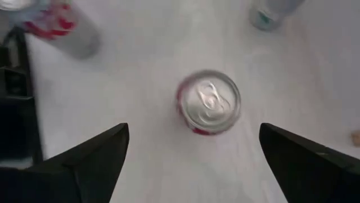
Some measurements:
Is the red can at (209, 102) right of the gripper or left of it?
Right, no doubt.
Along the gripper's forward direction, how far do the fingertips have left to the red can at (209, 102) in centimeters? Roughly is fine.
The red can at (209, 102) is 6 centimetres ahead.
